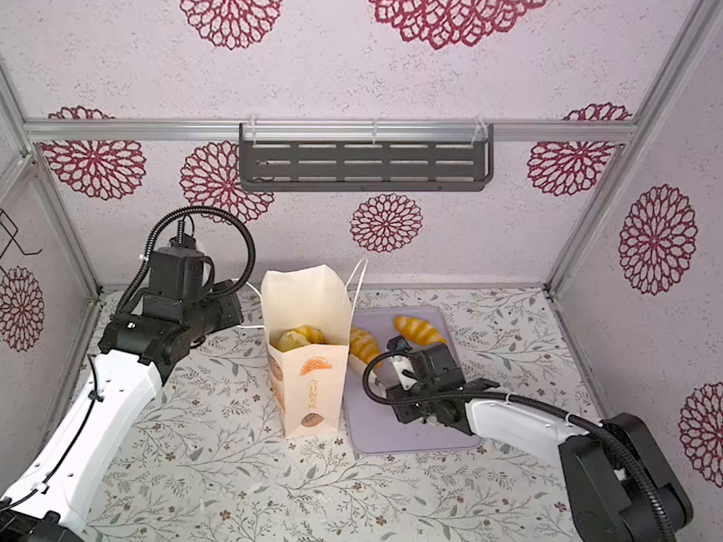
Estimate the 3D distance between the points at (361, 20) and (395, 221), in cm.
44.0
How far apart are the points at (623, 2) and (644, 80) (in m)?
0.155
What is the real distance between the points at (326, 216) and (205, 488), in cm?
64.9
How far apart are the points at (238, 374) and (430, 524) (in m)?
0.490
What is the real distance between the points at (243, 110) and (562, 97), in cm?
60.3
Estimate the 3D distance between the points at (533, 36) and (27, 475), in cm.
99.0
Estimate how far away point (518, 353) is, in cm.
111.6
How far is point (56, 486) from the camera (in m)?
0.430
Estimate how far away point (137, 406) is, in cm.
51.8
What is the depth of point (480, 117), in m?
0.937
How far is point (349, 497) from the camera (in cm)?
89.9
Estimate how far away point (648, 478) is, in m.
0.506
